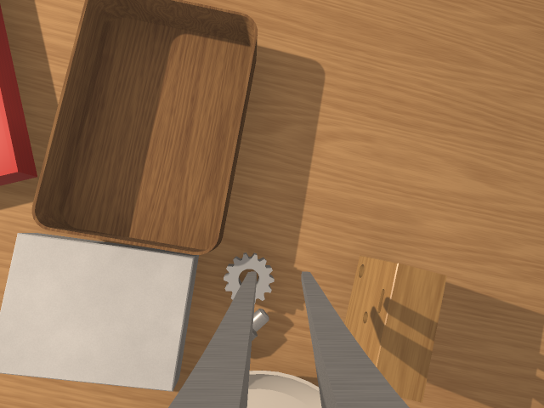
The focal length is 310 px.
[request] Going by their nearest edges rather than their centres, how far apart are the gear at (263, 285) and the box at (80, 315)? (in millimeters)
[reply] 21 mm
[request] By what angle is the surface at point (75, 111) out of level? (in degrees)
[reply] 90 degrees
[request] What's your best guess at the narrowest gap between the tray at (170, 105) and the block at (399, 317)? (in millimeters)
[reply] 103 mm
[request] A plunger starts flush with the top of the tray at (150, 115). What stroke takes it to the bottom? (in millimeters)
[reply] 30 mm
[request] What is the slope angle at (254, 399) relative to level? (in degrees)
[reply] 0 degrees
